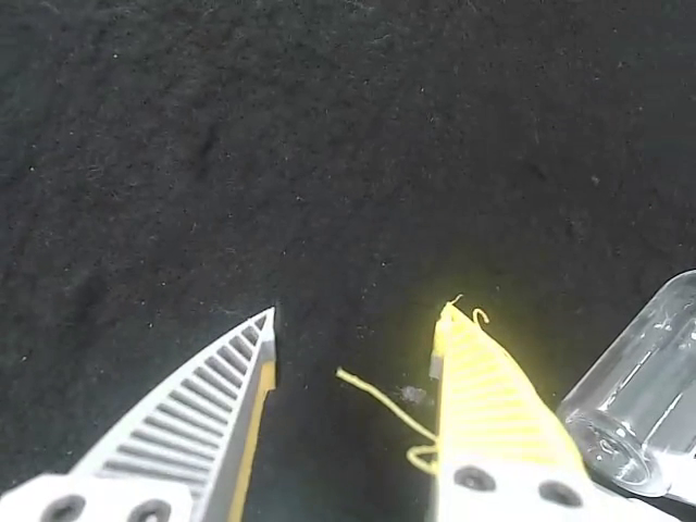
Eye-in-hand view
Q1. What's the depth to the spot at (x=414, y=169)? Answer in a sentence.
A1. Its depth is about 21.3 cm.

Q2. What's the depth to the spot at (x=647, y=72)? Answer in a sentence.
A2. Its depth is about 25.5 cm.

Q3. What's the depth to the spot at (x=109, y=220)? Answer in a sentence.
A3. Its depth is about 18.4 cm.

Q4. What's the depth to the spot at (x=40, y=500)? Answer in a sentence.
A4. Its depth is about 6.7 cm.

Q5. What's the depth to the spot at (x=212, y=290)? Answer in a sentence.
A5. Its depth is about 18.3 cm.

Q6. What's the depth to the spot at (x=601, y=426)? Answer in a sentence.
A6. Its depth is about 17.6 cm.

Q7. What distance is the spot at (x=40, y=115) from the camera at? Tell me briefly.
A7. About 19.1 cm.

